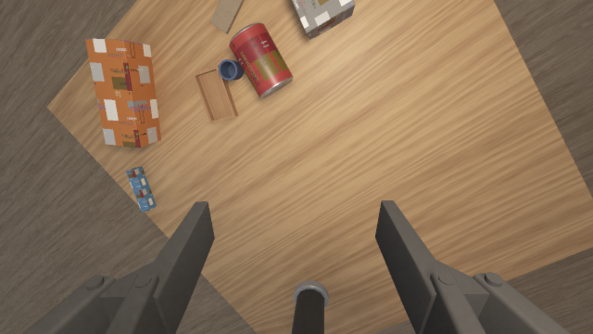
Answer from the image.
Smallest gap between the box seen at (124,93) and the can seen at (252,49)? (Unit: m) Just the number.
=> 0.186
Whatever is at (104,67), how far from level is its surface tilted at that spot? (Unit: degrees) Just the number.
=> 0
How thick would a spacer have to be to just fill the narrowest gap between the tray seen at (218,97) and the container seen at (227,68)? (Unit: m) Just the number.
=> 0.007
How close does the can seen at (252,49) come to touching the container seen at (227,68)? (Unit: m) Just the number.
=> 0.007
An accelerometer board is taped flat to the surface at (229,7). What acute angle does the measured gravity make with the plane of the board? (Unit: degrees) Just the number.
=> 90
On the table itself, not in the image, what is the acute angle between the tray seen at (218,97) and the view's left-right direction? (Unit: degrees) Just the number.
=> 74
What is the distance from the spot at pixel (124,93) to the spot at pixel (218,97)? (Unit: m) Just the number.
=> 0.170
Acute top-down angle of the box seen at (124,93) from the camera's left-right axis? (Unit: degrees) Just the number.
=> 87
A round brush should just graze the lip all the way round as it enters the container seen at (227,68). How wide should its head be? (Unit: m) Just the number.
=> 0.030
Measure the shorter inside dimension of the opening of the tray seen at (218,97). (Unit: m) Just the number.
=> 0.047
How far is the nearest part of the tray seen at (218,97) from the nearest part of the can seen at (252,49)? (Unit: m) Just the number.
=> 0.047
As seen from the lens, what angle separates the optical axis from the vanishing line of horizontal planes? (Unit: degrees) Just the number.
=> 70
